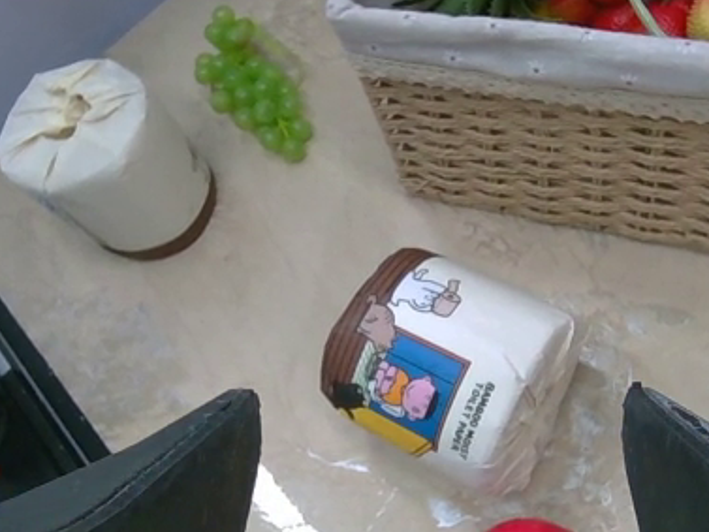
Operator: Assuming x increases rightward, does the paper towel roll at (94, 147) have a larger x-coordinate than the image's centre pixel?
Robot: no
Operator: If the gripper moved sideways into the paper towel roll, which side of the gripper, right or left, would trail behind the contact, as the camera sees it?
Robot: right
